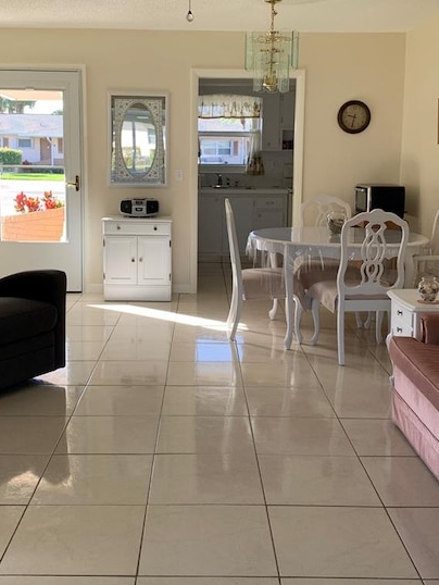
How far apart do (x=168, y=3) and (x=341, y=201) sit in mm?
2206

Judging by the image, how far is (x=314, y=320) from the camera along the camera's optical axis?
5030 millimetres

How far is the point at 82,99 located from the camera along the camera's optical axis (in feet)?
20.2

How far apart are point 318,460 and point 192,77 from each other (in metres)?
4.20

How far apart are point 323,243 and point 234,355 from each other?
3.20 ft

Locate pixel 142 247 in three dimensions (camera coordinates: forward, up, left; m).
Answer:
(6.16, 0.42, 0.70)

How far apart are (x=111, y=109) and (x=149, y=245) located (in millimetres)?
1327

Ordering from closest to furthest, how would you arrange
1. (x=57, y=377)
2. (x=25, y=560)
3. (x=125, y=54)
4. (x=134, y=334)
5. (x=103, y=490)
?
(x=25, y=560) → (x=103, y=490) → (x=57, y=377) → (x=134, y=334) → (x=125, y=54)

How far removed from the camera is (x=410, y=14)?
530 cm

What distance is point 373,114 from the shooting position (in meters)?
6.25

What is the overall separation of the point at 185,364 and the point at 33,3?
9.63ft

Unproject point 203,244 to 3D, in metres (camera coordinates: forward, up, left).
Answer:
(8.37, 0.60, 0.20)

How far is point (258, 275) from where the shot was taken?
4.95 metres

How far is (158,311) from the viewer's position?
5.92 m

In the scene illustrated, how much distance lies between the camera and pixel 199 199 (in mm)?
8269

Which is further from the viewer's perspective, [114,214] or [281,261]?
[114,214]

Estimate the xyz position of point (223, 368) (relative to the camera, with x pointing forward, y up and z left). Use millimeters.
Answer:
(4375, -477, -23)

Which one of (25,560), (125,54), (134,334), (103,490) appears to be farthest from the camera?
(125,54)

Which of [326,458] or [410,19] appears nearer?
[326,458]

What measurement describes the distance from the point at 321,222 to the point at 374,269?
5.75 feet

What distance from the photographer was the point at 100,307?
6034mm

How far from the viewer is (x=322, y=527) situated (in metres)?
2.57

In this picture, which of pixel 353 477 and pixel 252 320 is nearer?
pixel 353 477
